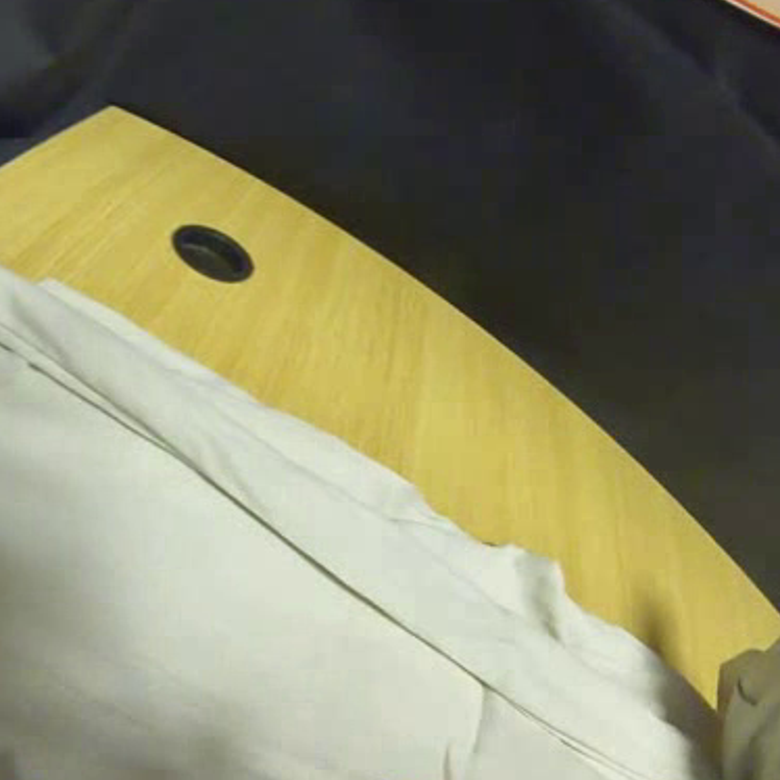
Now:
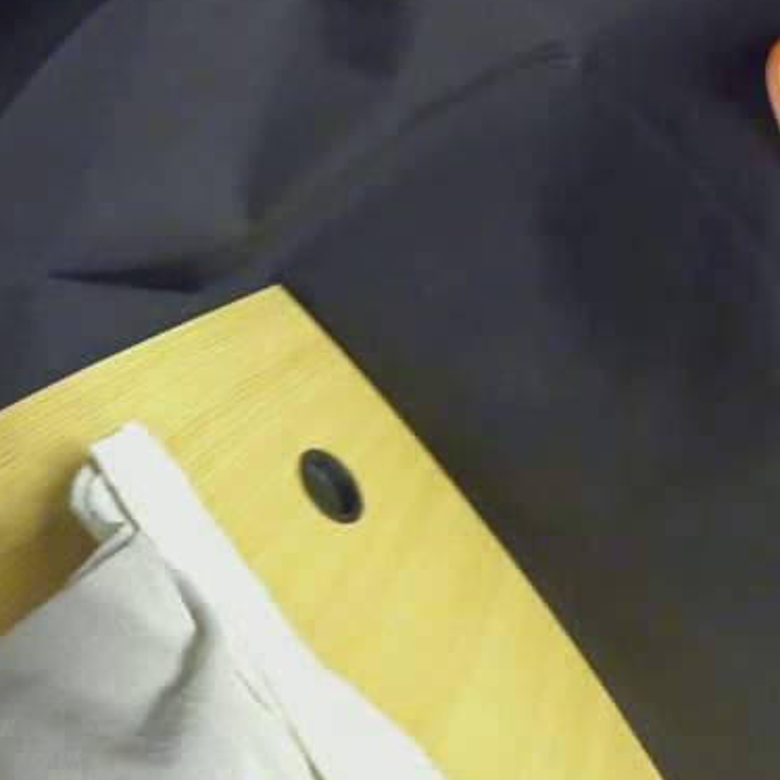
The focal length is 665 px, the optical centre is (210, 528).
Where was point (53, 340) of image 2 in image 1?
out of view
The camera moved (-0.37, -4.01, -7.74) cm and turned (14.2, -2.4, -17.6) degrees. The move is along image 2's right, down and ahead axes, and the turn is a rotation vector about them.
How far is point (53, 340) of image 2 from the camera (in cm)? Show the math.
Same point in image 1: out of view, so can't triangulate
Estimated depth ≈ 51.8 cm
